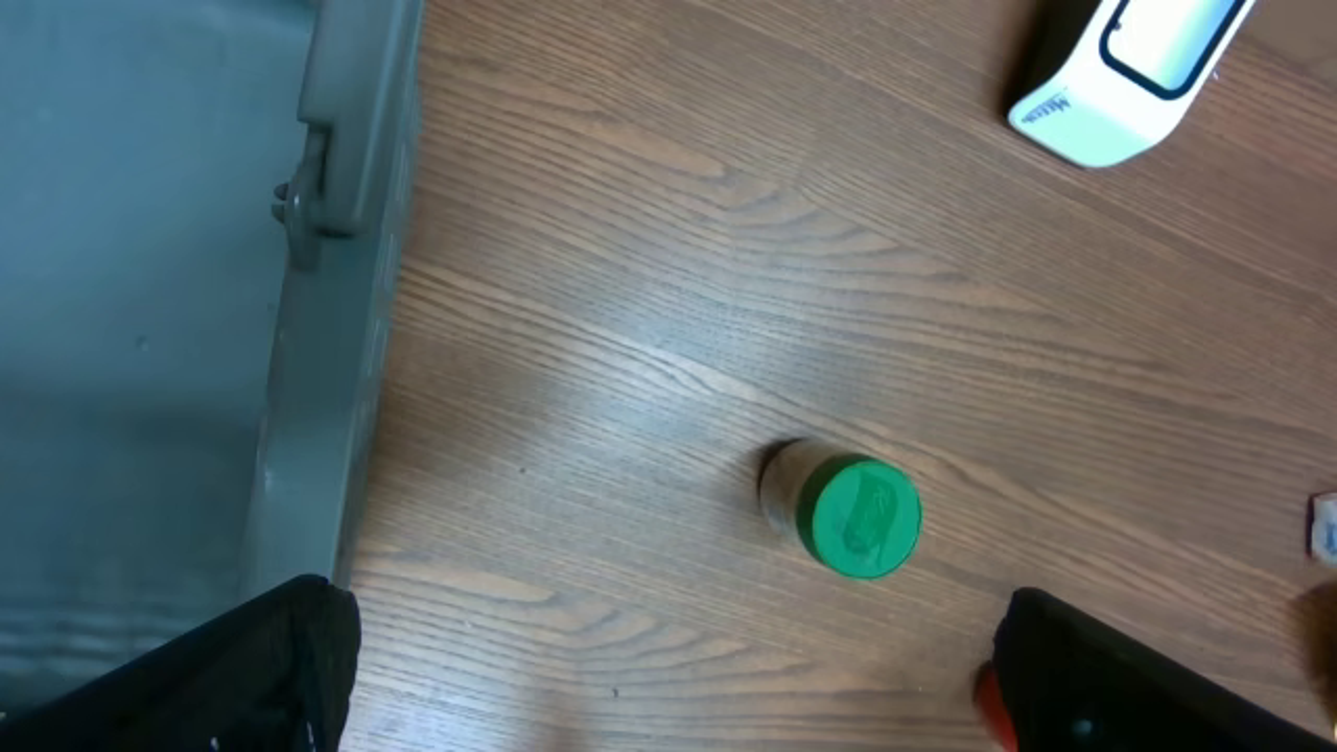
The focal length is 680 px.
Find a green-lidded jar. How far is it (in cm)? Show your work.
Position in the image: (838, 498)
Endpoints: (815, 555), (864, 456)
Size in pixels = √((864 − 815)² + (555 − 456)²) = 110 px
True size ≈ 5.9 cm
Distance = focal length × true size / size in pixels = 680 × 5.9 / 110 = 36.5 cm
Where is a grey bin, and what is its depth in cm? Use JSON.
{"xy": [197, 314], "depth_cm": 35.9}
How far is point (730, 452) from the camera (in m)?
0.435
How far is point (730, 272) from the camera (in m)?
0.429
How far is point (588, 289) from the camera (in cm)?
41.1
